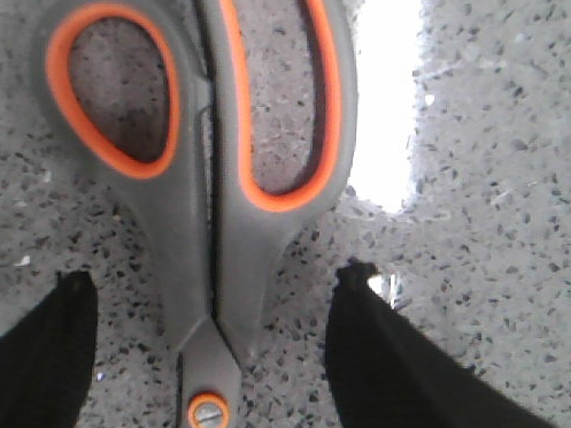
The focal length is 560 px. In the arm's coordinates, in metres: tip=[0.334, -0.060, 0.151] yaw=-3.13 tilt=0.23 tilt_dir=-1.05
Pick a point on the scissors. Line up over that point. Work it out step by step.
Scissors: at (215, 272)
Spot straight below the gripper: (222, 270)
Error right in the image ≈ -0.002 m
Error up in the image ≈ -0.001 m
Image right, in the arm's axes = (cos(yaw), sin(yaw)) = (cos(-3.13), sin(-3.13)) = (-1.000, -0.012)
Image up, in the arm's axes = (-sin(yaw), cos(yaw)) = (0.012, -1.000)
Move = error right · image right + error up · image up = -0.002 · (-1.000, -0.012) + (-0.001) · (0.012, -1.000) = (0.002, 0.001) m
New position = tip + move = (0.334, -0.060) + (0.002, 0.001) = (0.336, -0.059) m
Length of the move = √(0.002² + 0.001²) = 0.002 m
Lined up already (within 0.02 m)? 0.002 < 0.02, so yes
